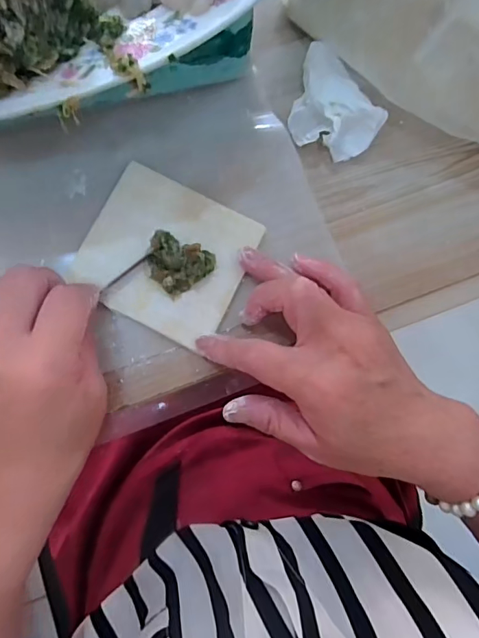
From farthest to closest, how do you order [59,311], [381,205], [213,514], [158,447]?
[158,447]
[213,514]
[381,205]
[59,311]

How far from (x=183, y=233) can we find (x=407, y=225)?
14.8 centimetres

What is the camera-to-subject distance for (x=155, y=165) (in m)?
0.298

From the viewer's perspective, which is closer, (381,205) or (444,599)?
(444,599)

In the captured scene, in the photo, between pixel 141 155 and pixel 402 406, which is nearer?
pixel 402 406

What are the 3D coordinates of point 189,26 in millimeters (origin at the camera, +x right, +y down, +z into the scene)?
(-23, -135, 204)

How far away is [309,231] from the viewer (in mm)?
296

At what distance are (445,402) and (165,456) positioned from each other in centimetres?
30.2

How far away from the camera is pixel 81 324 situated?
23.1 centimetres

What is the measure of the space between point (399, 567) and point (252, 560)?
0.268 ft

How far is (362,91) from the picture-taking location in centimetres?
29.5

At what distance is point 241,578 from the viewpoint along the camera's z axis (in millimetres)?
270

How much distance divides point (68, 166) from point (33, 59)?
4.17 inches

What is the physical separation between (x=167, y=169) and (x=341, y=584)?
0.272 metres

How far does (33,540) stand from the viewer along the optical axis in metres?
0.234

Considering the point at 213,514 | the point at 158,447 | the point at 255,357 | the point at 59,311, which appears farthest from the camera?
the point at 158,447

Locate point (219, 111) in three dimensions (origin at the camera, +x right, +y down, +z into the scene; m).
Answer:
(-0.014, -0.143, 0.309)

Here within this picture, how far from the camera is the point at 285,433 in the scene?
26.5 centimetres

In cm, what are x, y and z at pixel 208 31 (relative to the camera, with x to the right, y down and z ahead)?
(-1.4, -13.3, 20.5)

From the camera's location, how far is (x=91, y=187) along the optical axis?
294mm

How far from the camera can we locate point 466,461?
262mm

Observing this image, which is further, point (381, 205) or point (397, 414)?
point (381, 205)

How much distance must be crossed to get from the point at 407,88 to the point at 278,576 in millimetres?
282
